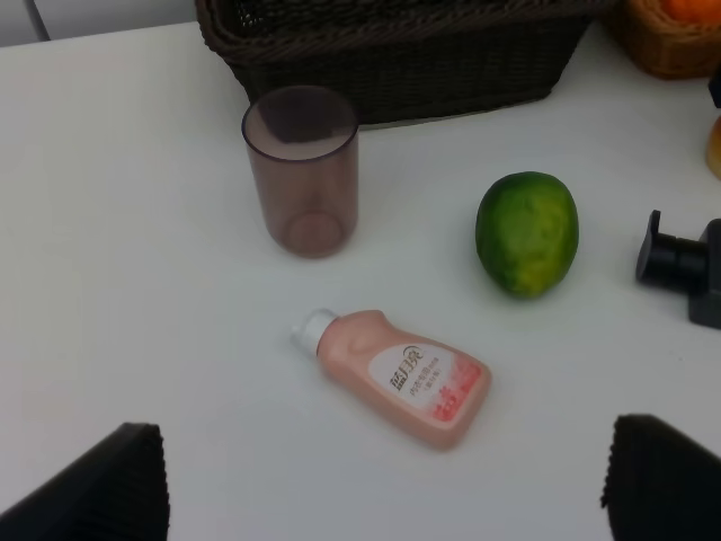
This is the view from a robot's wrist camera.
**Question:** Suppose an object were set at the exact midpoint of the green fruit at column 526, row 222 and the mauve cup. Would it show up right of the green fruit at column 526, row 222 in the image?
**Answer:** no

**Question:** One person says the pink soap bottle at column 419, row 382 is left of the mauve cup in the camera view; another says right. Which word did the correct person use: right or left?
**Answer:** right

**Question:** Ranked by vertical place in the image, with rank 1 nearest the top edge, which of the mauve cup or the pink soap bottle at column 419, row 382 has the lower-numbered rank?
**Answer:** the mauve cup

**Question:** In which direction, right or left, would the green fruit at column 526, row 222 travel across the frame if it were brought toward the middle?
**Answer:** left

